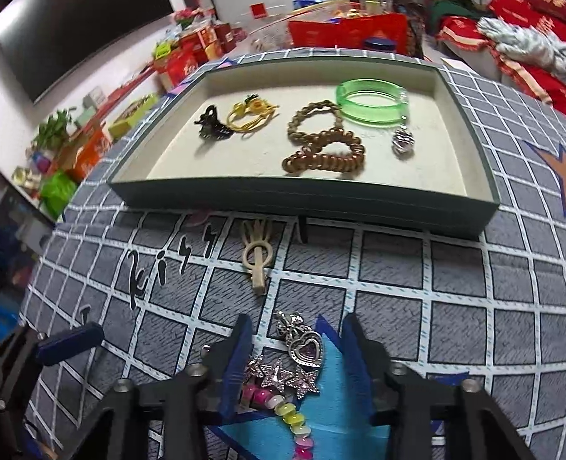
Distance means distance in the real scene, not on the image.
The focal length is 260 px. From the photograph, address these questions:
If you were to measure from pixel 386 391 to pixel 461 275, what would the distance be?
0.098 m

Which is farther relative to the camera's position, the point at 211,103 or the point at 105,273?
the point at 211,103

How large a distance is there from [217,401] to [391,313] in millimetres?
97

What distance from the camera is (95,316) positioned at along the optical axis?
0.505ft

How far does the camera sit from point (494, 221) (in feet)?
0.446

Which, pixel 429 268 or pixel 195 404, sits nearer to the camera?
pixel 195 404

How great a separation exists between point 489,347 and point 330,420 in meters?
0.096

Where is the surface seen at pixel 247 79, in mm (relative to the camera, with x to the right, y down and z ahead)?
(-47, -194, 286)

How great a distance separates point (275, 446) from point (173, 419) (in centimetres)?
7.5

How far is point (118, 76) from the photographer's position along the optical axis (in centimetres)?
160.4

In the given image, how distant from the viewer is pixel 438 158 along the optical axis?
17.3 cm

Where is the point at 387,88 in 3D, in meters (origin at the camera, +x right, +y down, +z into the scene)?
(0.107, -0.153, 0.226)

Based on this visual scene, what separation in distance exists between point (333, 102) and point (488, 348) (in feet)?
0.812

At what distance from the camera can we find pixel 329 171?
0.178 metres

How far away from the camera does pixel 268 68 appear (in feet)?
0.890

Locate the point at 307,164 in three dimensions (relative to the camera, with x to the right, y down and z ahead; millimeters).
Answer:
(16, -43, 163)

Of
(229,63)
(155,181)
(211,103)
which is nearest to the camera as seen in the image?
(155,181)

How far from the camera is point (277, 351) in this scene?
0.398 ft

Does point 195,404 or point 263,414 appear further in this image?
point 263,414

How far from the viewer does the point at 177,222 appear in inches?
7.32

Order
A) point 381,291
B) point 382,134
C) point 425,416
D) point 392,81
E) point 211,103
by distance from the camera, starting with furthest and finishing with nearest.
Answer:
point 211,103, point 392,81, point 382,134, point 381,291, point 425,416

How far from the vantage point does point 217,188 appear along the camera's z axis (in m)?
0.158

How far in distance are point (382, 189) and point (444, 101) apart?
17.2cm
